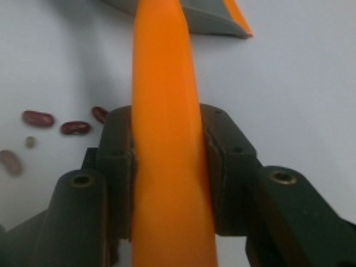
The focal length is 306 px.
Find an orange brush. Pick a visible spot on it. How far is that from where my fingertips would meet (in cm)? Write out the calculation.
Where the fingertips would meet: pixel (161, 136), depth ≈ 11.2 cm
Orange brush: pixel (163, 86), depth ≈ 8.9 cm
Ahead = object depth - fingertip depth = 8.9 - 11.2 = -2.3 cm
Right of the fingertips ≈ -0.1 cm
Down from the fingertips ≈ -1.6 cm
Distance = sqrt(ahead^2 + right^2 + down^2) = sqrt((-2.3)^2 + (-0.1)^2 + (-1.6)^2) = 2.8 cm
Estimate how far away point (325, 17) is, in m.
0.260
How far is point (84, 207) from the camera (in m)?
0.061
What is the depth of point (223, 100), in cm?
18.7
